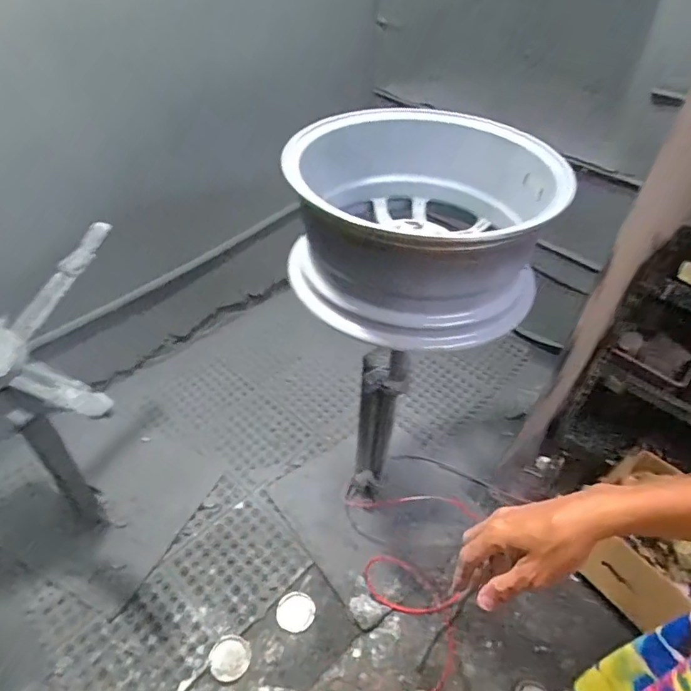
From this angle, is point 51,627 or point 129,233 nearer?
point 51,627

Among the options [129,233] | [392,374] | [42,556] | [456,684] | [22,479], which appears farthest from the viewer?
[129,233]

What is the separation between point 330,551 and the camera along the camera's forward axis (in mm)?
1429

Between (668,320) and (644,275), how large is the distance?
135 millimetres

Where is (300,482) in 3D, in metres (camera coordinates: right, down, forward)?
(-0.149, 0.448, 1.614)

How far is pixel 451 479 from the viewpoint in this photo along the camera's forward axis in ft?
5.22

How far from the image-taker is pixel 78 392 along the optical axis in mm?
886

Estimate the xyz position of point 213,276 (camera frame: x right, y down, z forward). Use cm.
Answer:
(-55.1, -28.9, 206.1)

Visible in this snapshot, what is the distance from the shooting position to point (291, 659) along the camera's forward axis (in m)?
1.24

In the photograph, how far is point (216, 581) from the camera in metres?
1.37

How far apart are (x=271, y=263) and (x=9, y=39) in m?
1.09

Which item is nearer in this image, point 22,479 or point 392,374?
point 392,374

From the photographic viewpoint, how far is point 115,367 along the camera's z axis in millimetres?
1840

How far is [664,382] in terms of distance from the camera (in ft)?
4.30

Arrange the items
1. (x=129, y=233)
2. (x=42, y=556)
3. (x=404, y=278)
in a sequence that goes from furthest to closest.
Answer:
(x=129, y=233), (x=42, y=556), (x=404, y=278)

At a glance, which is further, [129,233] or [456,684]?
[129,233]

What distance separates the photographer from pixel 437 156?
0.93 metres

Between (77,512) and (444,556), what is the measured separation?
107.7cm

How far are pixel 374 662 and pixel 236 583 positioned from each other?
42.0 cm

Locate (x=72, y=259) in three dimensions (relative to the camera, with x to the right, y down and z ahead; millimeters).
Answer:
(-622, -196, 1125)

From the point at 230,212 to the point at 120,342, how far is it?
25.23 inches

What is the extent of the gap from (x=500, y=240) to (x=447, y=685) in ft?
3.71

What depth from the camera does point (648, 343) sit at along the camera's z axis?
128.6cm
